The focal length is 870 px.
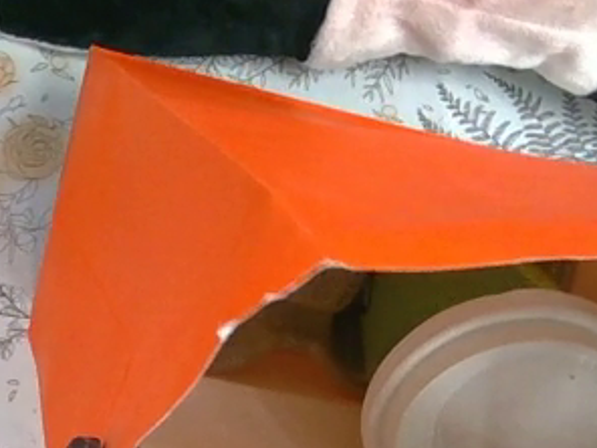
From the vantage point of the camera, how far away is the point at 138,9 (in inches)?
14.93

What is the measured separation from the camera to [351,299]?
345 millimetres

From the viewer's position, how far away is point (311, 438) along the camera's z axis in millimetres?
318

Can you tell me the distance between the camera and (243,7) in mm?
386

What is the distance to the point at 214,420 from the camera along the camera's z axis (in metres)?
0.31

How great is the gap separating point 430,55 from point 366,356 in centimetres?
16.3

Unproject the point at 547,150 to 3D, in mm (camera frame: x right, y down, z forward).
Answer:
(125, -36, 494)

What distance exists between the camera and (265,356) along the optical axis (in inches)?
13.23

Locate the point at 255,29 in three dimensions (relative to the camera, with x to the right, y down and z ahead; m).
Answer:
(-0.021, -0.084, 0.397)

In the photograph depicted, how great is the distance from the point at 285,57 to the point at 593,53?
0.14m

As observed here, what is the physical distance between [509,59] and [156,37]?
16.6 centimetres

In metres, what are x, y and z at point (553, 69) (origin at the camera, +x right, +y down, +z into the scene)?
(0.116, -0.070, 0.452)

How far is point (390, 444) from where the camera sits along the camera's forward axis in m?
0.27

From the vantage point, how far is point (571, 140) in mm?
501

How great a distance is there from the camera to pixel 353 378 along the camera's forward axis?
0.34m
